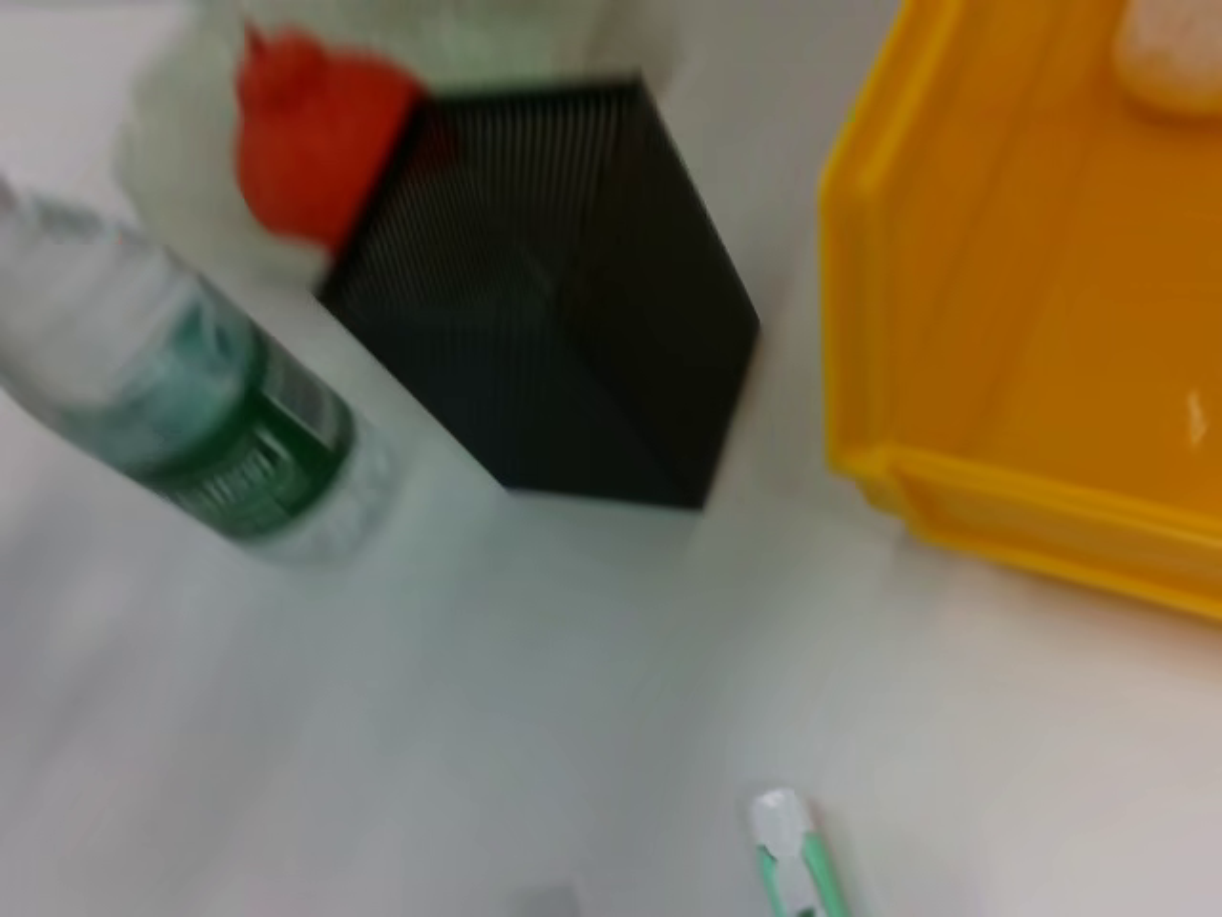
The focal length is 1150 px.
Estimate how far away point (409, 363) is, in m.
0.31
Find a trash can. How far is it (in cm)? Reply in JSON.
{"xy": [1012, 308], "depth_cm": 32.7}
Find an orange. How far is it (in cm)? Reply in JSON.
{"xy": [316, 125], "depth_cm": 42.3}
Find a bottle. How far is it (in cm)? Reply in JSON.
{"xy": [193, 423], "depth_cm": 32.1}
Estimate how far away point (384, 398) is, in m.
0.42
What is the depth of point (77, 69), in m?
0.64
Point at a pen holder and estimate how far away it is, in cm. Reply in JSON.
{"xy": [556, 287], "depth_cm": 27.1}
